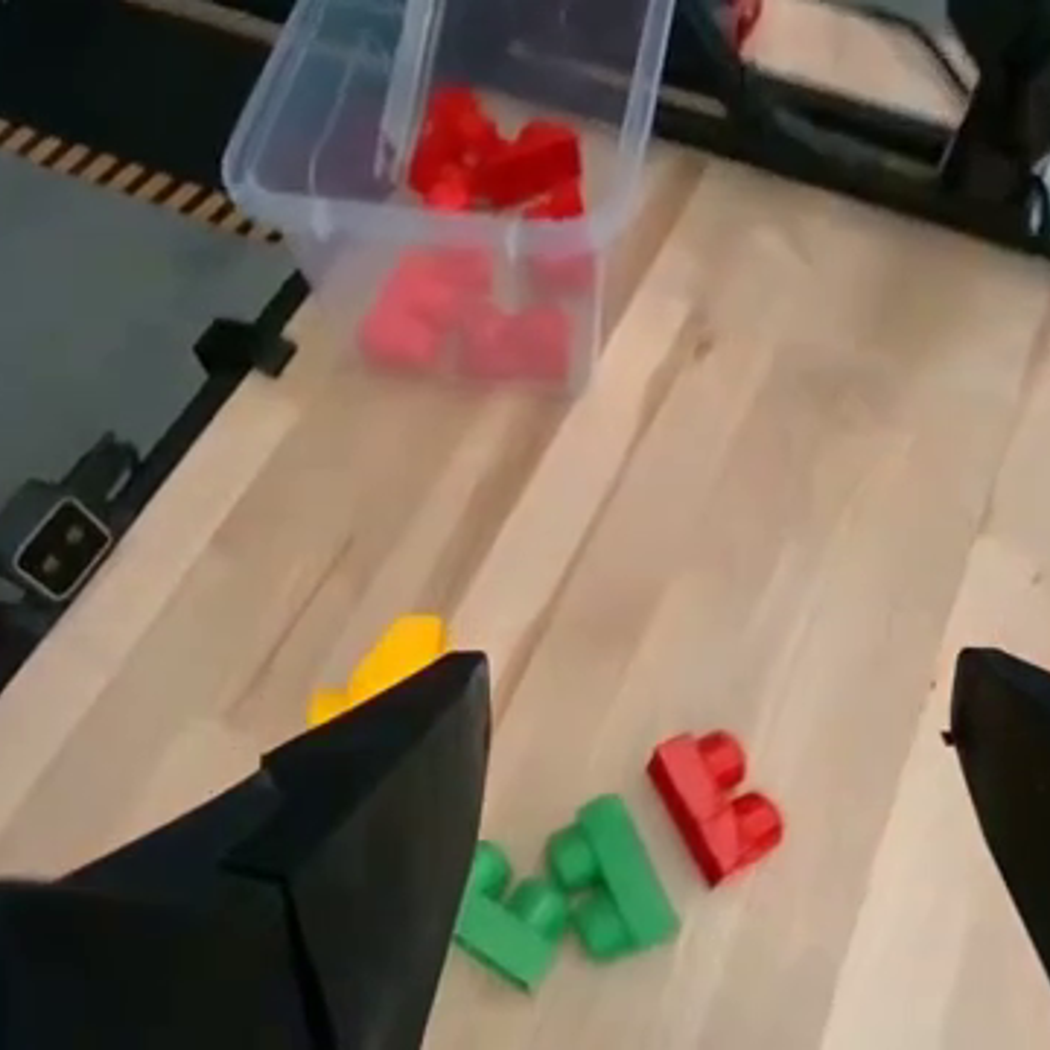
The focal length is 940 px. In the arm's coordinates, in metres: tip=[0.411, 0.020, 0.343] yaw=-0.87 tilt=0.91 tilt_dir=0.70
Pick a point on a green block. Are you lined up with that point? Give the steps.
Green block: pixel (596, 850)
Spot straight below the gripper: (653, 990)
Gap right in the image ≈ -0.025 m
Gap up in the image ≈ 0.051 m
Image right, in the arm's axes = (cos(yaw), sin(yaw)) = (cos(-0.87), sin(-0.87)) = (0.645, -0.764)
Image up, in the arm's axes = (-sin(yaw), cos(yaw)) = (0.764, 0.645)
Move = gap right * image right + gap up * image up = -0.025 * (0.645, -0.764) + 0.051 * (0.764, 0.645) = (0.023, 0.052) m
Target = tip + move = (0.411, 0.020) + (0.023, 0.052) = (0.434, 0.072) m
Length of the move = sqrt(0.023^2 + 0.052^2) = 0.057 m
Lined up (within 0.02 m)? 0.057 >= 0.02, so no
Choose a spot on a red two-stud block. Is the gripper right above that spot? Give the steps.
Red two-stud block: pixel (727, 826)
Spot straight below the gripper: (653, 990)
Gap right in the image ≈ 0.032 m
Gap up in the image ≈ 0.063 m
Image right, in the arm's axes = (cos(yaw), sin(yaw)) = (cos(-0.87), sin(-0.87)) = (0.645, -0.764)
Image up, in the arm's axes = (-sin(yaw), cos(yaw)) = (0.764, 0.645)
Move = gap right * image right + gap up * image up = 0.032 * (0.645, -0.764) + 0.063 * (0.764, 0.645) = (0.069, 0.016) m
Target = tip + move = (0.411, 0.020) + (0.069, 0.016) = (0.480, 0.036) m
Length of the move = sqrt(0.069^2 + 0.016^2) = 0.071 m
Lined up (within 0.02 m)? 0.071 >= 0.02, so no
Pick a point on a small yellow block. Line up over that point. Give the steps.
Small yellow block: pixel (409, 643)
Spot straight below the gripper: (653, 990)
Gap right in the image ≈ -0.116 m
Gap up in the image ≈ 0.143 m
Image right, in the arm's axes = (cos(yaw), sin(yaw)) = (cos(-0.87), sin(-0.87)) = (0.645, -0.764)
Image up, in the arm's axes = (-sin(yaw), cos(yaw)) = (0.764, 0.645)
Move = gap right * image right + gap up * image up = -0.116 * (0.645, -0.764) + 0.143 * (0.764, 0.645) = (0.034, 0.181) m
Target = tip + move = (0.411, 0.020) + (0.034, 0.181) = (0.445, 0.201) m
Length of the move = sqrt(0.034^2 + 0.181^2) = 0.184 m
Already lined up (within 0.02 m)? 0.184 >= 0.02, so no
